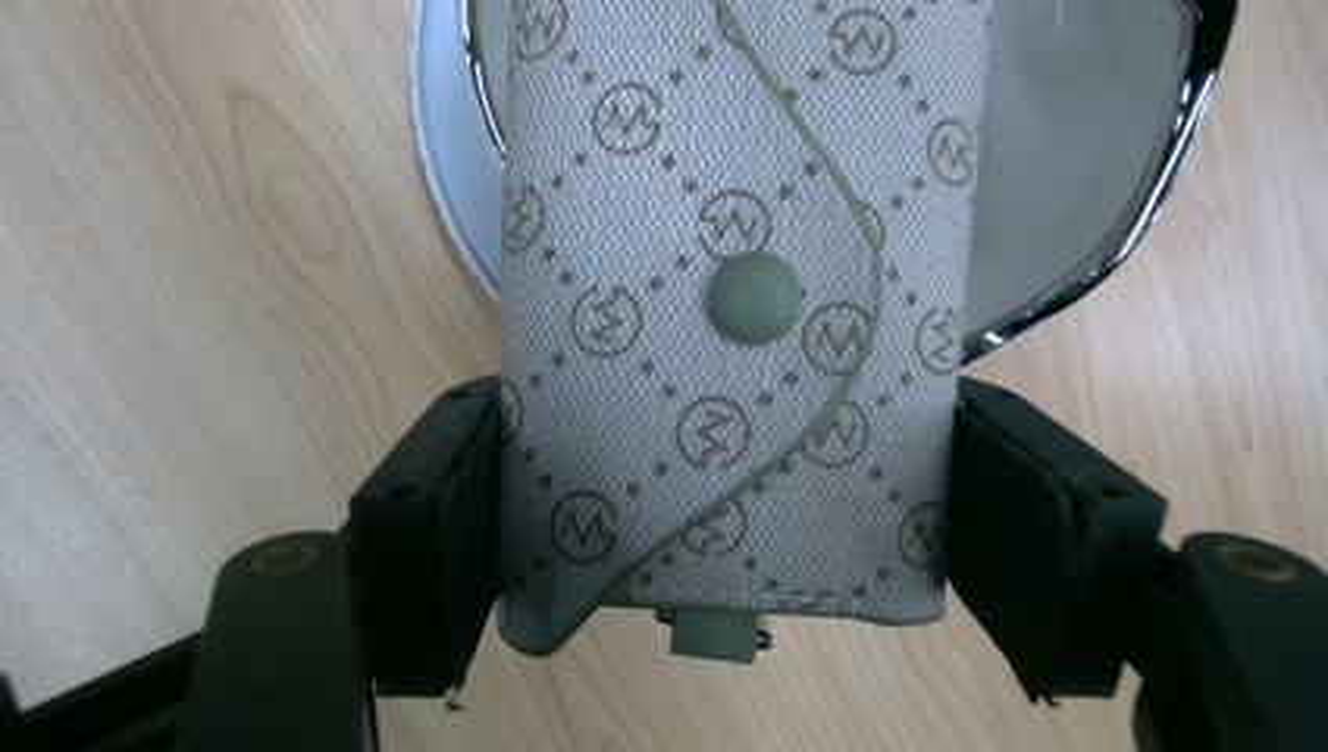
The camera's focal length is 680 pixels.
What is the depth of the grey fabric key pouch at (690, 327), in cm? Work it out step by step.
Real size ≈ 5.5 cm
Opposite edges: (505, 327), (959, 327)
Apparent size = 959 − 505 = 454 px
Depth = focal length × real size / apparent size = 680 × 5.5 / 454 = 8.2 cm
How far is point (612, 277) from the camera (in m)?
0.08
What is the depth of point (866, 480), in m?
0.08
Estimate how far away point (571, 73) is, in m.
0.08
